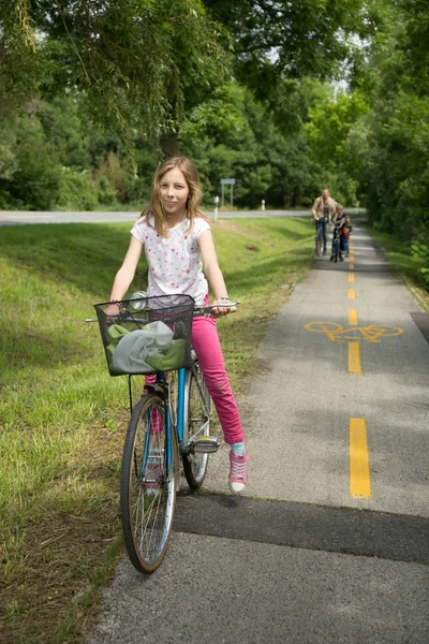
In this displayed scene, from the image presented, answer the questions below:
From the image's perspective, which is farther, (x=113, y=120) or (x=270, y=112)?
(x=270, y=112)

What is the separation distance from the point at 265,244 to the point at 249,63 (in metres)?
17.9

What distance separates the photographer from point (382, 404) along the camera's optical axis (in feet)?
21.9

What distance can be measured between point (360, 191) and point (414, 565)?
50725mm

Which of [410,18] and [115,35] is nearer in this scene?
[115,35]

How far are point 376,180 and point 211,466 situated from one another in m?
35.3

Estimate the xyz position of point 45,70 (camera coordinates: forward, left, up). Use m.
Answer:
(8.36, 1.90, 2.83)

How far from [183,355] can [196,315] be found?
1.25 ft

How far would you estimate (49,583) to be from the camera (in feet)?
11.0

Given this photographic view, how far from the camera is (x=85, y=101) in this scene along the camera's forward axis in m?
8.35

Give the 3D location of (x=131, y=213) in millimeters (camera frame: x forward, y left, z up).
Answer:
(43875, 4915, 6437)

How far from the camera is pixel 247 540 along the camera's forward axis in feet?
12.7

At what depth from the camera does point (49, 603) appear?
3182 millimetres

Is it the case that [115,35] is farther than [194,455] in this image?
Yes

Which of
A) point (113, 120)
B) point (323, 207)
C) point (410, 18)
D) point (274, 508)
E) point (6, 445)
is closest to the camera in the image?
point (274, 508)

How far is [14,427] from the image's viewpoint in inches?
234

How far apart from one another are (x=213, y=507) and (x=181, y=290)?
130 centimetres

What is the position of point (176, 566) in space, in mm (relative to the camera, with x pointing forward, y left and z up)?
(3570, 183, -1174)

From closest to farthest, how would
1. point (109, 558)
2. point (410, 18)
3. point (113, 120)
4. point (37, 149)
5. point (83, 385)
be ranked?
point (109, 558)
point (83, 385)
point (113, 120)
point (410, 18)
point (37, 149)

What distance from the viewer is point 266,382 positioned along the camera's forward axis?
732 centimetres

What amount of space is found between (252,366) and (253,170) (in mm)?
68535

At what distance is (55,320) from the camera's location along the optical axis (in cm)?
1259

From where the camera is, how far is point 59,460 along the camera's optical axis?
4.91 metres
